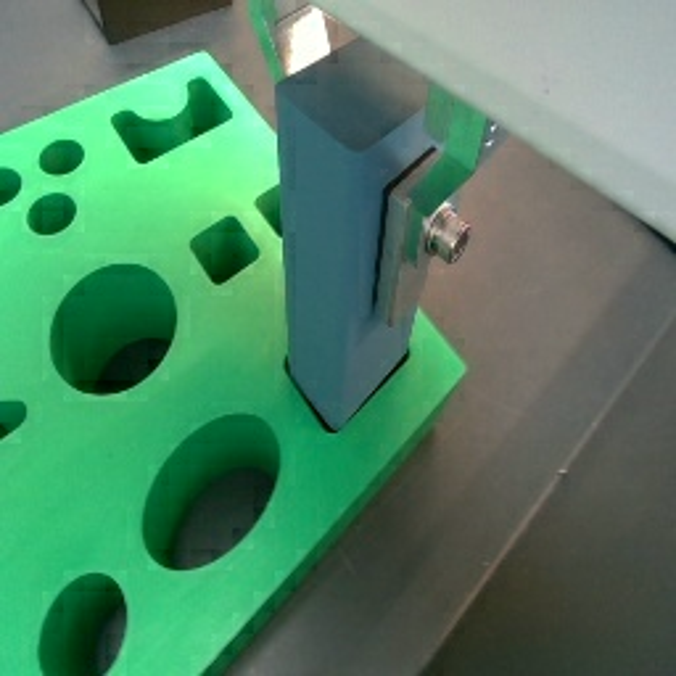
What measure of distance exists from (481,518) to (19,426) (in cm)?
21.3

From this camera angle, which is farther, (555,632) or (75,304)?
(75,304)

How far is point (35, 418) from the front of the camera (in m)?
0.160

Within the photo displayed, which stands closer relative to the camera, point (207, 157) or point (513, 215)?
point (207, 157)

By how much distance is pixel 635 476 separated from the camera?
7.39 inches

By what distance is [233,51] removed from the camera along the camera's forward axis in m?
0.362

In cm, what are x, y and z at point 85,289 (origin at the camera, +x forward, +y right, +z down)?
(19.2, -11.5, -1.8)

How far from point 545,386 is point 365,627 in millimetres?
156

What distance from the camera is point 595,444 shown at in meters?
0.233

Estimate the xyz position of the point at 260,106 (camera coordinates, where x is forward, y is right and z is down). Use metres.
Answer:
(0.334, -0.057, -0.143)

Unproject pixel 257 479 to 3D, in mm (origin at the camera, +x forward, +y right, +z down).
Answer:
(211, -37, 53)

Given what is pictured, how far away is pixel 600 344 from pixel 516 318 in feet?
0.192

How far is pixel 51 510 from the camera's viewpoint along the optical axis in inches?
5.81

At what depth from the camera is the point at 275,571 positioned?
0.149 metres

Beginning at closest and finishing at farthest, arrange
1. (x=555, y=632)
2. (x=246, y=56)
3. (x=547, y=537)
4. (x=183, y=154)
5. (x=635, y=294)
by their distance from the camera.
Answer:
(x=555, y=632) → (x=547, y=537) → (x=183, y=154) → (x=635, y=294) → (x=246, y=56)

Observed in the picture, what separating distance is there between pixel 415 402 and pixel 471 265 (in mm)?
137

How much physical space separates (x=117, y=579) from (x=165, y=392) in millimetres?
55

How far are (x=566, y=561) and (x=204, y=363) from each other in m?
0.168

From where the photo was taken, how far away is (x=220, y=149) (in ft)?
0.772

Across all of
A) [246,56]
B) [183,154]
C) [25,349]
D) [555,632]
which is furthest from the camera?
[246,56]

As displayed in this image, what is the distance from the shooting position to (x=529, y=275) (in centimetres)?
29.3

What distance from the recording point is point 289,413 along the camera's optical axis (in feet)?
0.572

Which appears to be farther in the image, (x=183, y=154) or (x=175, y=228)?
(x=183, y=154)
